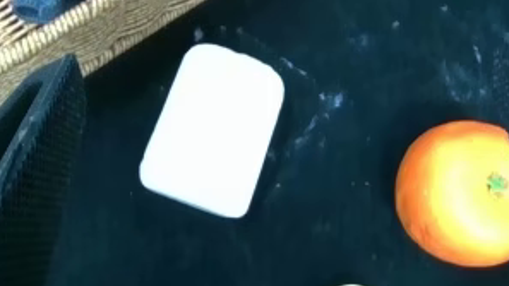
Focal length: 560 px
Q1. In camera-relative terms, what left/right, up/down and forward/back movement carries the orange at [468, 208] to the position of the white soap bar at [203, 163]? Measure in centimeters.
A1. left by 12.8, up by 1.9, forward by 2.0

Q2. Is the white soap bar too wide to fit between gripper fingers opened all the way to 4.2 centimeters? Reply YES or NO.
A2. YES

